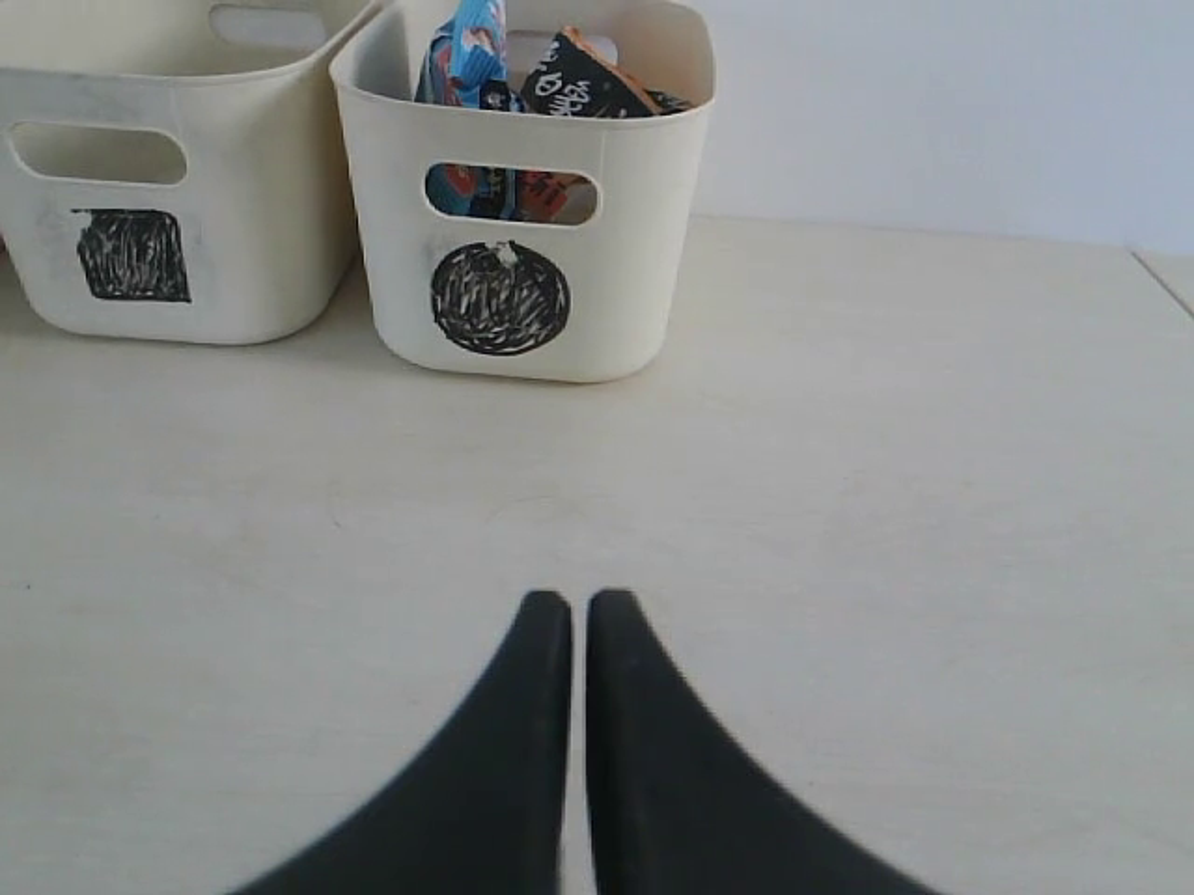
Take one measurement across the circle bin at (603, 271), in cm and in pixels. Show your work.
Physical size ≈ 15.7 cm
Edge pixels: (355, 191), (693, 191)
Size in the image = 693 - 355 = 338 px
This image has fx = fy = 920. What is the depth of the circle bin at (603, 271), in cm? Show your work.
Depth = focal length * physical size / size in the image = 920 * 15.7 / 338 = 42.7 cm
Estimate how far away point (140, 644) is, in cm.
32.9
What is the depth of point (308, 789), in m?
0.289
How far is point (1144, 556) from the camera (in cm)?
39.7
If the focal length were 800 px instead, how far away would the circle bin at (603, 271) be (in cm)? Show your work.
Depth = focal length * physical size / size in the image = 800 * 15.7 / 338 = 37.2 cm
